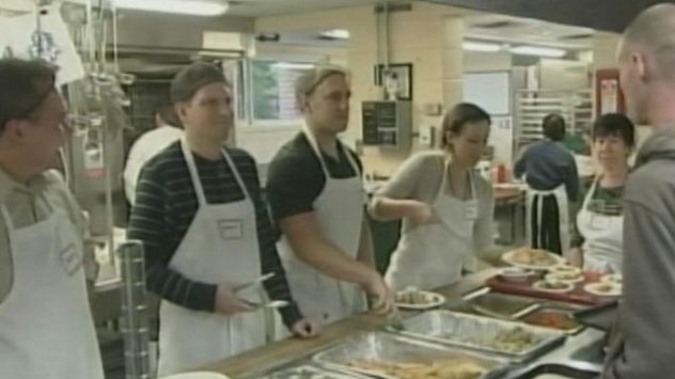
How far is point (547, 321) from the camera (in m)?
2.23
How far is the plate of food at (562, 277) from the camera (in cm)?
267.4
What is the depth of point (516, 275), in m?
2.72
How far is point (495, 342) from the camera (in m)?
2.02
